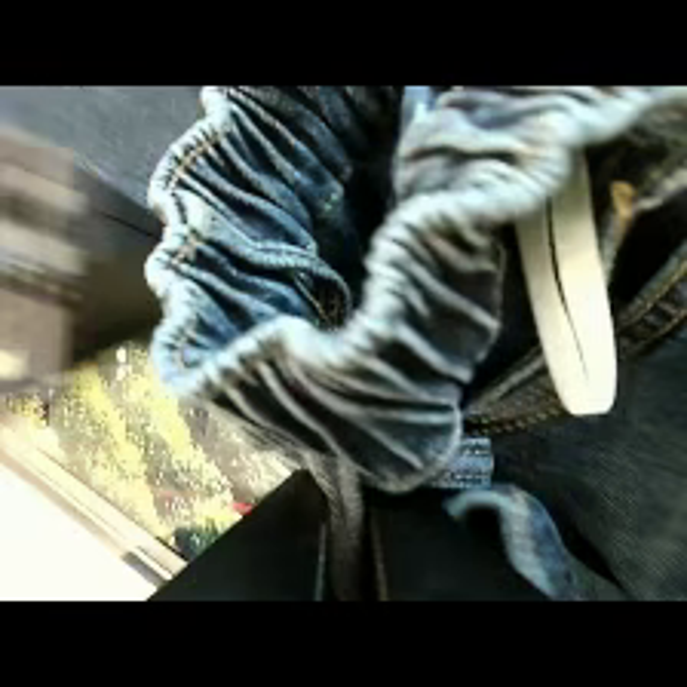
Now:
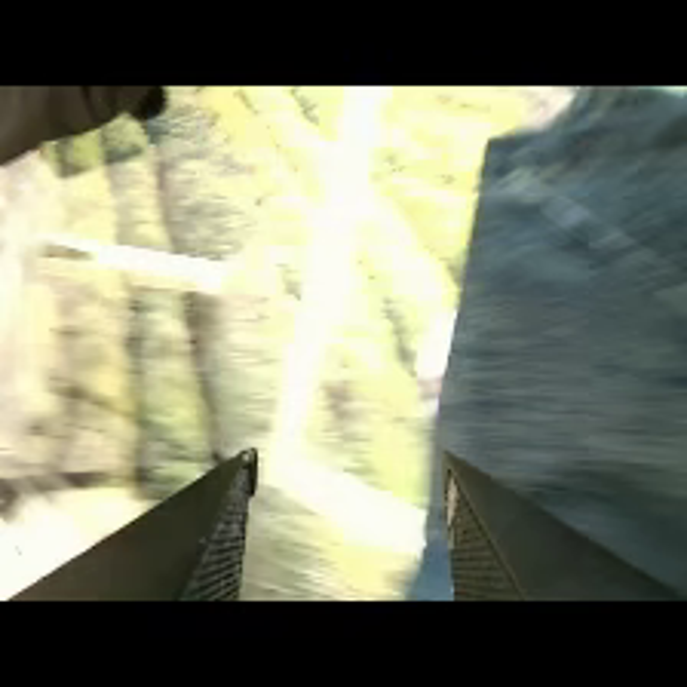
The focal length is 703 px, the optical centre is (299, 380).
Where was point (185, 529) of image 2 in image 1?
on the gripper
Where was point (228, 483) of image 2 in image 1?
on the gripper
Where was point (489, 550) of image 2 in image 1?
on the gripper
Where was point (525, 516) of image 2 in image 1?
on the gripper
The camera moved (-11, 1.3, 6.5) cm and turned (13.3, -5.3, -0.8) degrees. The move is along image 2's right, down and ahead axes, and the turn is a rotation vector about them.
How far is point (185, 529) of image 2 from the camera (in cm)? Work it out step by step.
Match in image 1: it moves with the camera, so can't triangulate
Depth by eye ≈ 12.8 cm
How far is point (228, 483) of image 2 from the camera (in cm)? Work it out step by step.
Match in image 1: it moves with the camera, so can't triangulate
Depth by eye ≈ 15.2 cm
